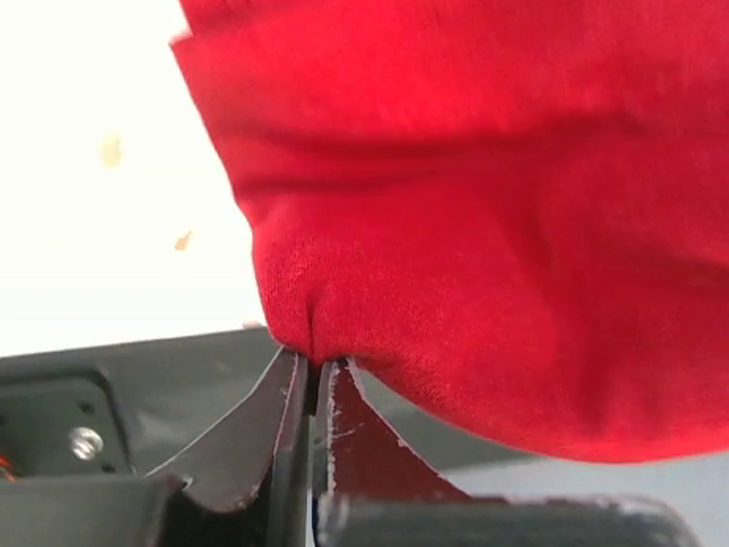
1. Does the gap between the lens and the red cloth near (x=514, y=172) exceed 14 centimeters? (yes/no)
Yes.
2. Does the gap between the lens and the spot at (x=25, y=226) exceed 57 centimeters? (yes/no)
No.
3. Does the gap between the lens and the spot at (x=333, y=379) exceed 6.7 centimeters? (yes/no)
Yes.
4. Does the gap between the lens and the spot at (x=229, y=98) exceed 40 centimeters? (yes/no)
No.
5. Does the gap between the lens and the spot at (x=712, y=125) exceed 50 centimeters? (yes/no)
No.
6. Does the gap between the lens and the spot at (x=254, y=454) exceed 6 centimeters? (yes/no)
Yes.
